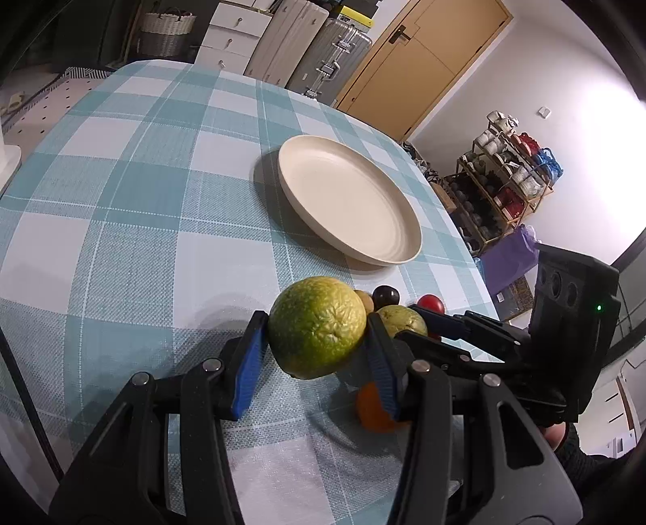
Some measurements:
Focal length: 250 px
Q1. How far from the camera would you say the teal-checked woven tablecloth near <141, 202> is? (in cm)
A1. Roughly 17.3 cm

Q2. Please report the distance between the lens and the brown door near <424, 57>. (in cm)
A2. Roughly 176.1 cm

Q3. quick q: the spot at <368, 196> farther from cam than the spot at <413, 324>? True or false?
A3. True

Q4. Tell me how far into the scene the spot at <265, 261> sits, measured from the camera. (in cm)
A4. Roughly 21.1 cm

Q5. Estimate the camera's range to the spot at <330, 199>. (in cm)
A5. Roughly 30.6 cm

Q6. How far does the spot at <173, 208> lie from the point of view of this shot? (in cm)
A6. Roughly 18.9 cm

